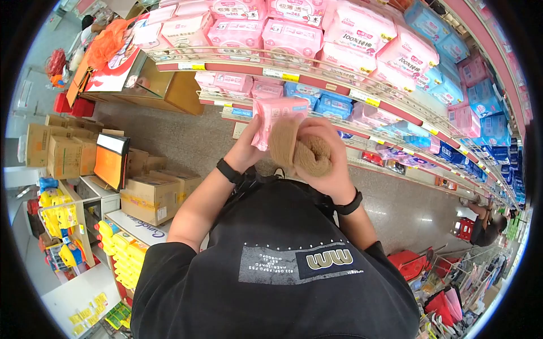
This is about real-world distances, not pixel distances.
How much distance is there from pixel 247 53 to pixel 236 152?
0.200 meters

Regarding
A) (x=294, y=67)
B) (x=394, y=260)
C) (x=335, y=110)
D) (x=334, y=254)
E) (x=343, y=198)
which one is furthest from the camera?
(x=394, y=260)

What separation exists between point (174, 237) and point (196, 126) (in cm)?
142.2

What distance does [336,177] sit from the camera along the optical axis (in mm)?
266

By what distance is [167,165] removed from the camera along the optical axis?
1.514 metres

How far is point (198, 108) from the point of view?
146.1cm

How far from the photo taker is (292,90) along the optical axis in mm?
535

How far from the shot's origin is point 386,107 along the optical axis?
0.338 m

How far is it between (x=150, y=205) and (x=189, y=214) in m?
0.807

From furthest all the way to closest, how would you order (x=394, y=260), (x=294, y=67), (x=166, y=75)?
(x=394, y=260), (x=166, y=75), (x=294, y=67)

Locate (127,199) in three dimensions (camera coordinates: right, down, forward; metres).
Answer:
(-1.005, 0.247, 0.899)

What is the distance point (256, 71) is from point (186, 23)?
19.0 centimetres

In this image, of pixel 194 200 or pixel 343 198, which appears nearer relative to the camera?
pixel 343 198

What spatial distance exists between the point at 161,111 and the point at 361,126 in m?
1.823

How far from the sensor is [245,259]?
194mm

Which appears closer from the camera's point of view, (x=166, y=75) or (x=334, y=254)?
(x=334, y=254)

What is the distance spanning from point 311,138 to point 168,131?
1704 mm

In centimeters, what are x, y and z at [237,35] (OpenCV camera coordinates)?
(-5.9, -22.9, 24.6)

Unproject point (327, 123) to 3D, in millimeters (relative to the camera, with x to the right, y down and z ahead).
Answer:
(90, -66, 264)

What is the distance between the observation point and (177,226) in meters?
0.331

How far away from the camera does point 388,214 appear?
1512 millimetres

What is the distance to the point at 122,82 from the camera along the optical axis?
591 millimetres

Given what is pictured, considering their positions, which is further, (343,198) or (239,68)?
(239,68)
